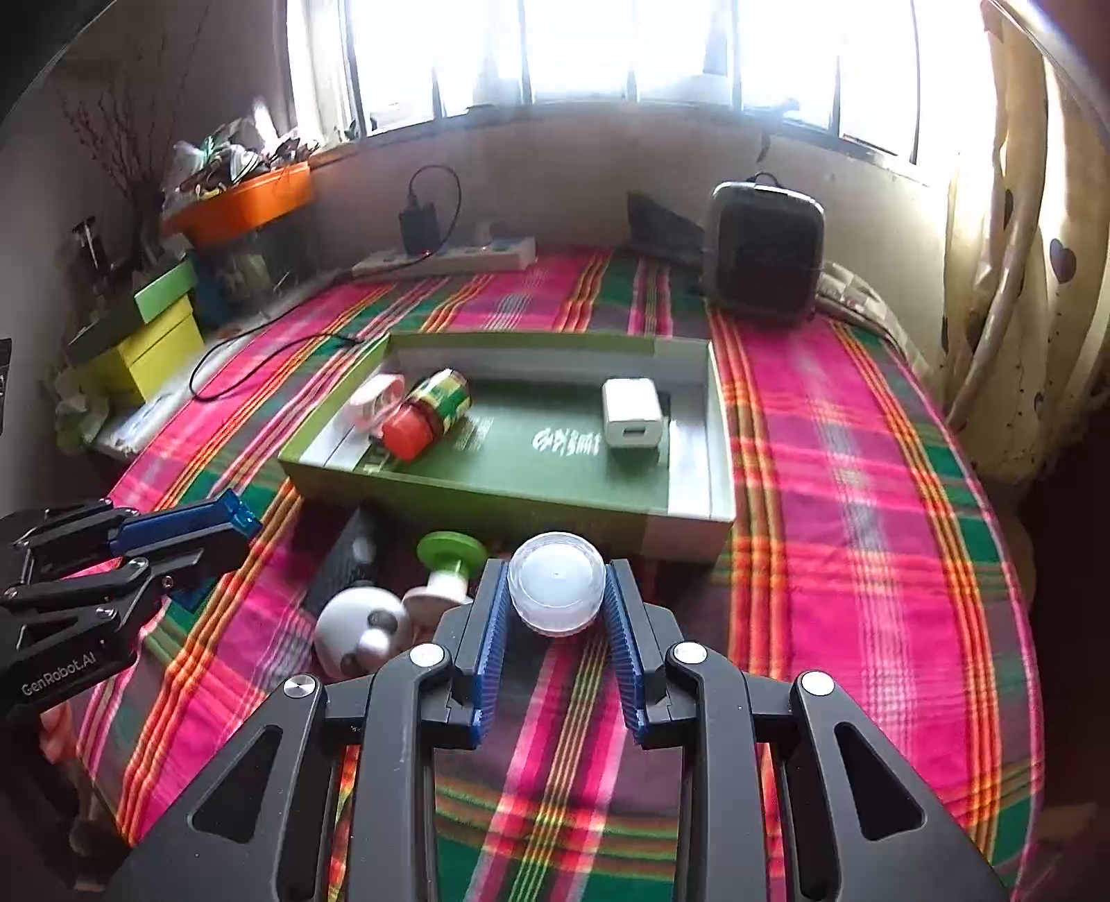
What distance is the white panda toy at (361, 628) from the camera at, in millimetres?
151mm
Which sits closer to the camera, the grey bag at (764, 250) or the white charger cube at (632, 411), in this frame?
The white charger cube
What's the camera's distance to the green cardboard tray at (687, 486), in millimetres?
223mm
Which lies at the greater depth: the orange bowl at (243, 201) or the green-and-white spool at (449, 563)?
The orange bowl
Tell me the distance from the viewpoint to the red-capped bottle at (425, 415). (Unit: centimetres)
23.9cm
